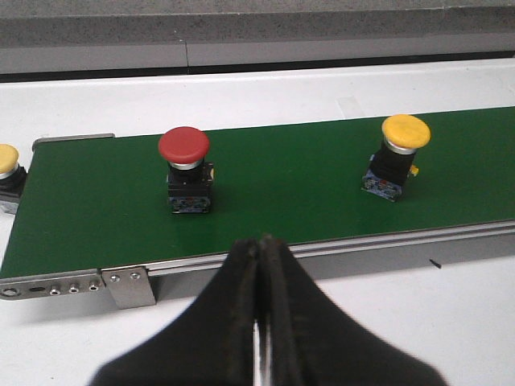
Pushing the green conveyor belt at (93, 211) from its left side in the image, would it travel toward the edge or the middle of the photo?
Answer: the middle
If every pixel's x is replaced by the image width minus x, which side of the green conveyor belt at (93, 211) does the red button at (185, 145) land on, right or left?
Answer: left
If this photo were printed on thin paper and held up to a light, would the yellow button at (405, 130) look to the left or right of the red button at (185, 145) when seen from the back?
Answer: left
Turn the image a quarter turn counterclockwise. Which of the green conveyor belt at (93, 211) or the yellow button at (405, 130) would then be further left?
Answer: the yellow button
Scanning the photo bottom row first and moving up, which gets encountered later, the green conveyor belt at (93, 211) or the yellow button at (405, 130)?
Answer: the yellow button
